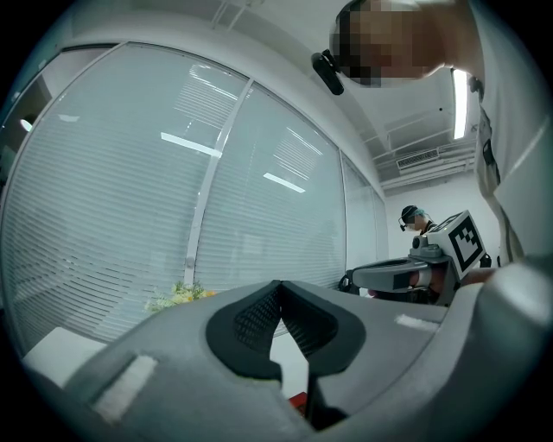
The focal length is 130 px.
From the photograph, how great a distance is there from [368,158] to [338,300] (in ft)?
9.48

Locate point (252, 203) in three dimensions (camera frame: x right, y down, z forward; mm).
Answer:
(-112, -67, 575)

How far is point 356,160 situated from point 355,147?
32.6 cm

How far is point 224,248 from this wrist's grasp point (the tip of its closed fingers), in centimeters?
42.9

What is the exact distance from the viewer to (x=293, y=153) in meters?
0.79

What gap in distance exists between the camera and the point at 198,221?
0.42 metres

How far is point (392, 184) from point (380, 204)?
0.67 meters

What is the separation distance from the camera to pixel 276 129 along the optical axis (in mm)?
735

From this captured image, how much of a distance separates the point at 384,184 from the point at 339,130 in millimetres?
1833

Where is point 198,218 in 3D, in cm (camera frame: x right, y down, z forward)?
(-28.3, 0.2, 42.3)

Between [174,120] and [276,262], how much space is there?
805 millimetres

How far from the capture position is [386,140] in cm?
181.4

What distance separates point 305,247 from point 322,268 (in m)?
0.23

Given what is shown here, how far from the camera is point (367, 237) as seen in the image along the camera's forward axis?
1.37 meters

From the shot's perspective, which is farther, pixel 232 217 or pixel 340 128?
pixel 340 128

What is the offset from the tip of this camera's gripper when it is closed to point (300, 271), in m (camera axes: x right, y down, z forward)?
(0.117, 0.244, 0.576)

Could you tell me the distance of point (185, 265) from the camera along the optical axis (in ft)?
1.23

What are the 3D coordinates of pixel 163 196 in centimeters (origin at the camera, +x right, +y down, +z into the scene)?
(-39.7, -7.6, 36.6)

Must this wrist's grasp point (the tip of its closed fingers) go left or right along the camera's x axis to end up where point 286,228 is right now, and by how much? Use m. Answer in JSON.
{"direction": "right", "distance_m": 0.037}

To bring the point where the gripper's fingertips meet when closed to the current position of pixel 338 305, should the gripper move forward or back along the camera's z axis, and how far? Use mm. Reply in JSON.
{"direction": "back", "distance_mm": 49}

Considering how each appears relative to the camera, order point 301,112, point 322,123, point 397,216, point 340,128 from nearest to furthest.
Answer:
point 301,112
point 322,123
point 340,128
point 397,216

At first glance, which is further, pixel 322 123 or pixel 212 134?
pixel 322 123

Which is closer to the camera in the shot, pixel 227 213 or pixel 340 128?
pixel 227 213

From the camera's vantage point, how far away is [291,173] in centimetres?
74.6

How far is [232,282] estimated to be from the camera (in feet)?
1.55

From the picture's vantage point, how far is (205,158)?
468 millimetres

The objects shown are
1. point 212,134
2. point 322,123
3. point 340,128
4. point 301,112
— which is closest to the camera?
point 212,134
